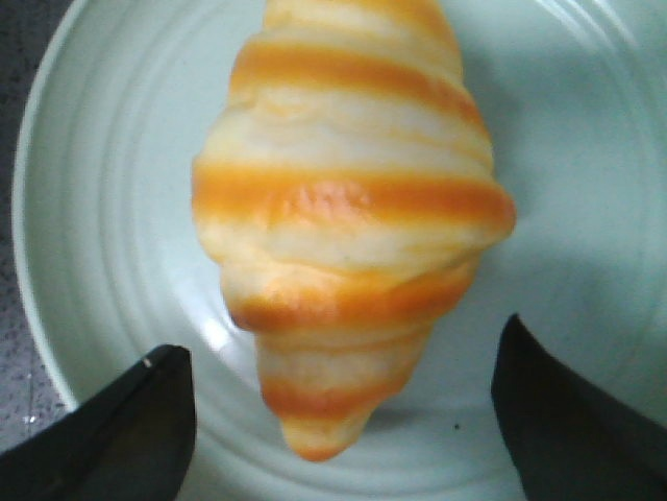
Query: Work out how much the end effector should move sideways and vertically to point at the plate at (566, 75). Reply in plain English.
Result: Needs 66 millimetres right and 62 millimetres up to point at the plate.
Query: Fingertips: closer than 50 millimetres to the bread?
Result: yes
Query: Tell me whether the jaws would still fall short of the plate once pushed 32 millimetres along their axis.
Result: yes
